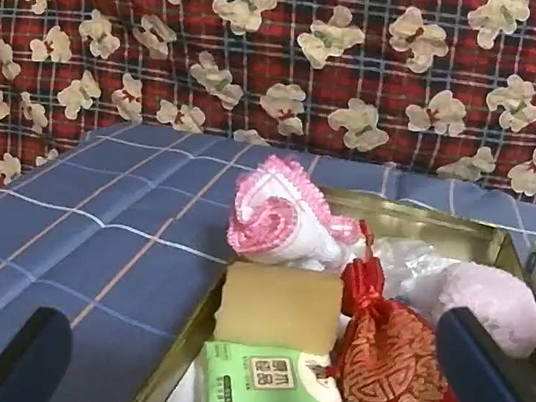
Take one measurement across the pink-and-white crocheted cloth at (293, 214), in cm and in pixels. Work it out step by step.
True span ≈ 7.8 cm
Edge pixels: (234, 202), (360, 228)
Span in pixels = sqrt((360 - 234)^2 + (228 - 202)^2) = 129 px
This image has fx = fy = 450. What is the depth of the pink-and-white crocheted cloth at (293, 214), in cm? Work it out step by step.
Depth = focal length * true span / span in pixels = 450 * 7.8 / 129 = 27.2 cm
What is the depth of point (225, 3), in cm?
50.3
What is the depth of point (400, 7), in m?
0.451
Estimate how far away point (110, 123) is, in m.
0.667
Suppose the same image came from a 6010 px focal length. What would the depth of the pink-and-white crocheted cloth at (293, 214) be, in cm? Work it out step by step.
Depth = focal length * true span / span in pixels = 6010 * 7.8 / 129 = 363.4 cm
